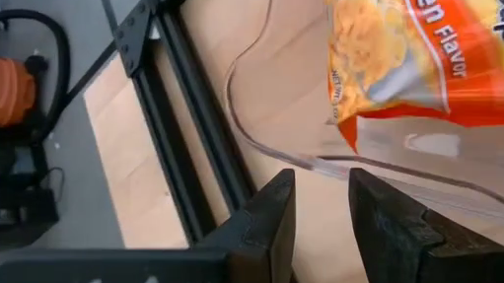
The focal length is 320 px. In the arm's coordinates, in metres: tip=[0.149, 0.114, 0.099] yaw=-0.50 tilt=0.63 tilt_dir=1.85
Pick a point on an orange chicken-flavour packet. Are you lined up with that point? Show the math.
Orange chicken-flavour packet: pixel (468, 38)
Going straight down, the gripper lands at: (390, 171)
Gap right in the picture ≈ 0.047 m
Gap up in the picture ≈ 0.053 m
Picture right, in the arm's axes = (cos(yaw), sin(yaw)) = (cos(-0.50), sin(-0.50)) = (0.878, -0.479)
Picture up, in the arm's axes = (-sin(yaw), cos(yaw)) = (0.479, 0.878)
Move = gap right * picture right + gap up * picture up = 0.047 * (0.878, -0.479) + 0.053 * (0.479, 0.878) = (0.067, 0.024) m
New position = tip + move = (0.149, 0.114) + (0.067, 0.024) = (0.216, 0.138) m
Distance to move = sqrt(0.067^2 + 0.024^2) = 0.071 m
Lined up (within 0.02 m)? 0.071 >= 0.02, so no
